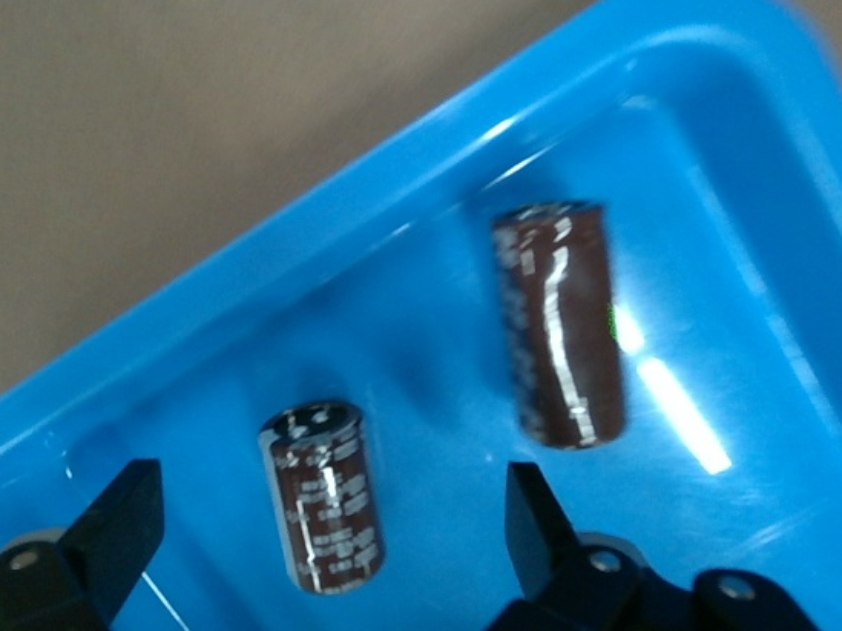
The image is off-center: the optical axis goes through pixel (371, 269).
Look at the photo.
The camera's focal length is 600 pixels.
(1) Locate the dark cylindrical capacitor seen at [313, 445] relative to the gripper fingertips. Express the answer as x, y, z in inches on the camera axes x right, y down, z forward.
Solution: [-0.2, -0.6, -0.3]
